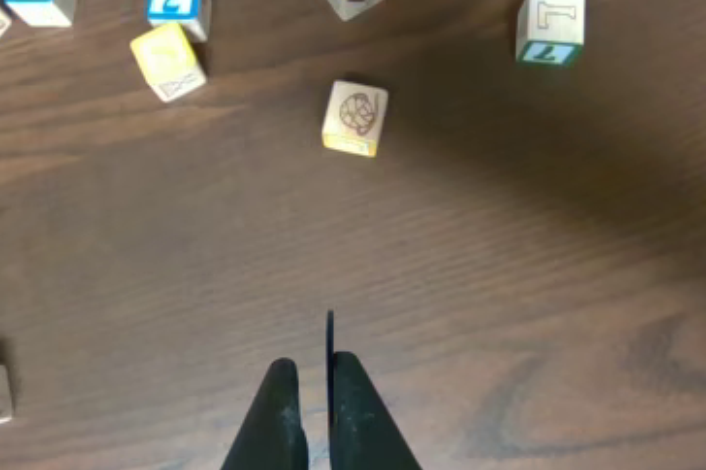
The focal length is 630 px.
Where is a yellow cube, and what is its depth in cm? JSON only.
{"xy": [161, 49], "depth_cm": 35.3}
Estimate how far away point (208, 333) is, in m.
0.35
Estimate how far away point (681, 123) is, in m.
0.35
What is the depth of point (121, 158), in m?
0.37
